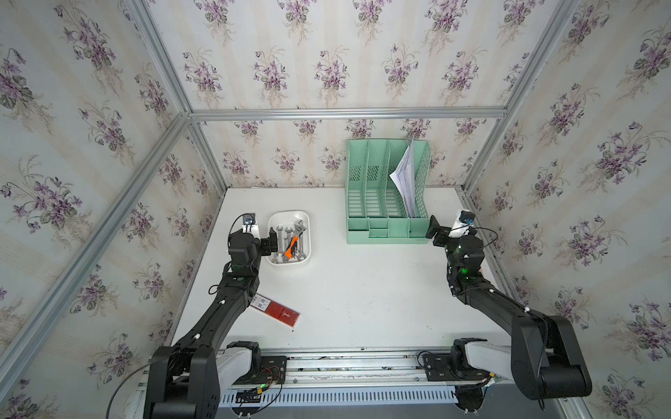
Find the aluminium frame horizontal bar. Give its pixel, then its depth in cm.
(236, 111), 97.4 cm
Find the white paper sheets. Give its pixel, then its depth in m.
(403, 174), 0.909 m
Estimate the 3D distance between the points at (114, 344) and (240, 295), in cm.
40.1
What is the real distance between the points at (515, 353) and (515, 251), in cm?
63.1
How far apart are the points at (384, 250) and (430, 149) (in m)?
0.494
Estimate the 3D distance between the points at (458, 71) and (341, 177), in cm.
61.7
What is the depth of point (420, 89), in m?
0.935
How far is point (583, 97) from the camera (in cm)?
70.9
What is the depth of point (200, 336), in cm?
45.1
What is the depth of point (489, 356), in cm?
56.2
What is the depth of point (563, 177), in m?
0.774
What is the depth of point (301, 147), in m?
1.111
